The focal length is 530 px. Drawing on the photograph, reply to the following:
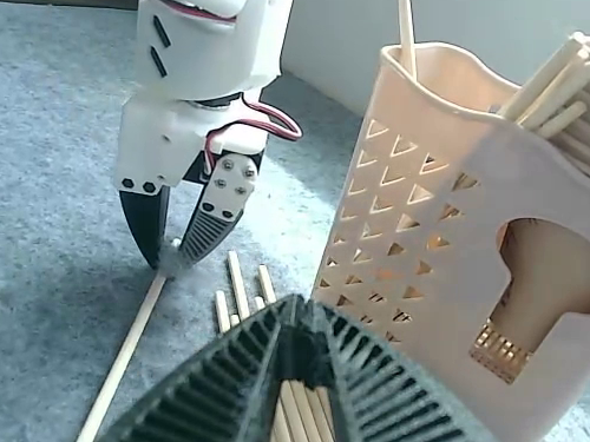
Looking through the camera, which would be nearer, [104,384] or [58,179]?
[104,384]

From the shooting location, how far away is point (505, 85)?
0.26 m

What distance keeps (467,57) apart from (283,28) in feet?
0.31

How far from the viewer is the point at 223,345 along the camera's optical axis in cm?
10.5

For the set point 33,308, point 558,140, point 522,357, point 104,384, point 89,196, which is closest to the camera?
point 558,140

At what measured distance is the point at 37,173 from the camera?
0.36m

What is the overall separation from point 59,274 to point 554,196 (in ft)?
0.81

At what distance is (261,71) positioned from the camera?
23.7 centimetres

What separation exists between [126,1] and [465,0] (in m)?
0.44

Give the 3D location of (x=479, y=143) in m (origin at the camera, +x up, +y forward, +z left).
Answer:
(0.030, 0.199, -0.071)

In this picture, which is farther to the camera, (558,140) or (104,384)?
(104,384)

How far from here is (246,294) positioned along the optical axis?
0.32 m

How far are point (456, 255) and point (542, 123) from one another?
67 mm

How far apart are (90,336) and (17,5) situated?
49.3 cm

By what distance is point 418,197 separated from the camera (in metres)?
0.23

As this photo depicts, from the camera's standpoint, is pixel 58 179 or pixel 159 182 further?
pixel 58 179

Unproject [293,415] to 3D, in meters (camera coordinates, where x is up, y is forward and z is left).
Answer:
(-0.089, 0.247, 0.001)

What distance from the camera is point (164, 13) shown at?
227mm

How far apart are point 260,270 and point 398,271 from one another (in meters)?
0.11

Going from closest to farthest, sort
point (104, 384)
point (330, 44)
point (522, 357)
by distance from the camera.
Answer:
1. point (522, 357)
2. point (104, 384)
3. point (330, 44)

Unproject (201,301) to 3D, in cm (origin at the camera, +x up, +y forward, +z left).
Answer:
(-4.5, 30.2, 5.2)

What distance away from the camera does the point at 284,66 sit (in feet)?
2.23

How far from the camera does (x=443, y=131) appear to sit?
0.21 meters
